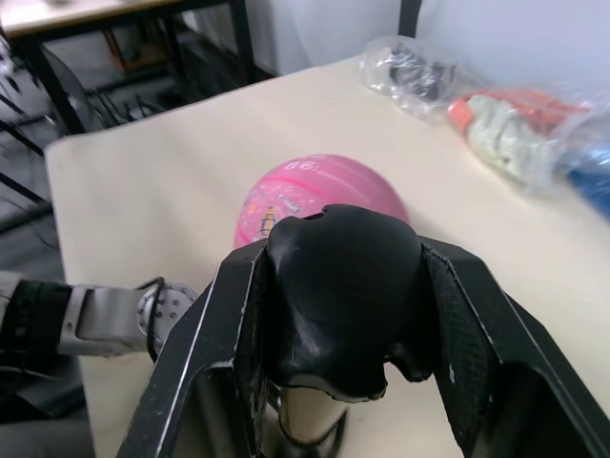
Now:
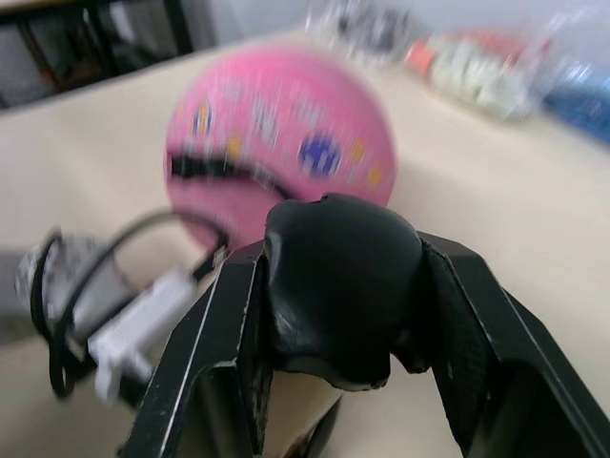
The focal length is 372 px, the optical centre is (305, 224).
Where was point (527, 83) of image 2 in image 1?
[556, 156]
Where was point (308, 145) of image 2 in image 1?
hidden
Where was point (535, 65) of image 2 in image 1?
[565, 142]
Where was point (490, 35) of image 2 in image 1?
[530, 102]
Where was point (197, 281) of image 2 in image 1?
hidden
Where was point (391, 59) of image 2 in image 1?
[435, 109]
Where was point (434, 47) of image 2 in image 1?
[474, 108]
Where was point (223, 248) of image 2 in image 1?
hidden
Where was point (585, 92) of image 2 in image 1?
[608, 174]
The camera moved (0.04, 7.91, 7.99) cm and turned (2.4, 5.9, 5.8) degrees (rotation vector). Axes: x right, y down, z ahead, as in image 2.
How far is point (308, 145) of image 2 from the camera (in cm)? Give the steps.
In image 1: hidden, so can't triangulate
Depth ≈ 22.4 cm
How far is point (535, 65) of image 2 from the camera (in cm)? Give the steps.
In image 1: (565, 142)
Lens distortion: small
Without the rotation = (565, 142) rotated by (-2.4, -5.9, -5.8) degrees = (502, 141)
Shift in y = 141 − 65 = 76 px
Pixels from centre = 141 − 224 = -83 px
Depth = (focal length × move down − pixels from centre × move ahead) ÷ shift = (372 × 7.91 − (-83) × 7.99) ÷ 76 = (2942.52 − (-663.17)) ÷ 76 = 3605.69 ÷ 76 = 47.4 cm
